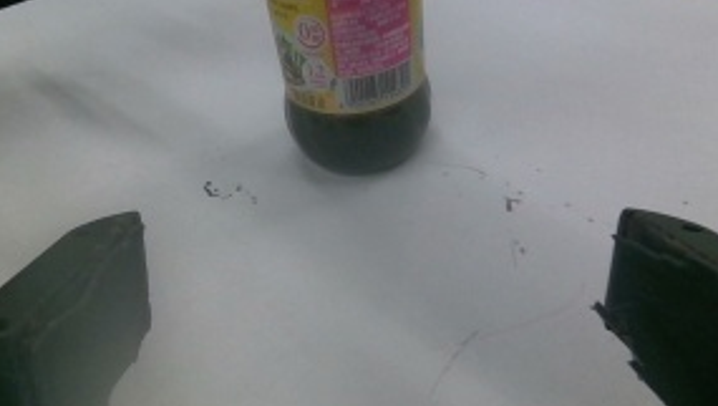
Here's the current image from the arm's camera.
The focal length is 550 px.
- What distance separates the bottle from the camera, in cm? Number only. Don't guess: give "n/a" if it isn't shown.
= 19.5
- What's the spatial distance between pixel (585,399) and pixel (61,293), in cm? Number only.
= 14.7
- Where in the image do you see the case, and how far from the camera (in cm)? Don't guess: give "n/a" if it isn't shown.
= n/a
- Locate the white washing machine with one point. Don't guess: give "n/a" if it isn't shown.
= n/a
